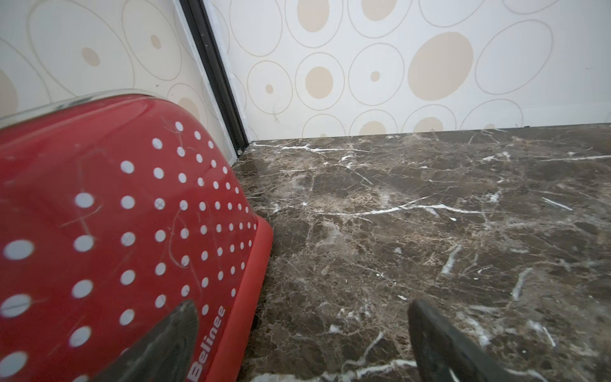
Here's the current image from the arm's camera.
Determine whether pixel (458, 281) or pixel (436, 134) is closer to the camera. pixel (458, 281)
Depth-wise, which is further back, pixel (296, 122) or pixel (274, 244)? pixel (296, 122)
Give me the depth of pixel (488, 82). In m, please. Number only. 0.393
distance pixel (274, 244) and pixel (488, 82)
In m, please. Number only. 0.468
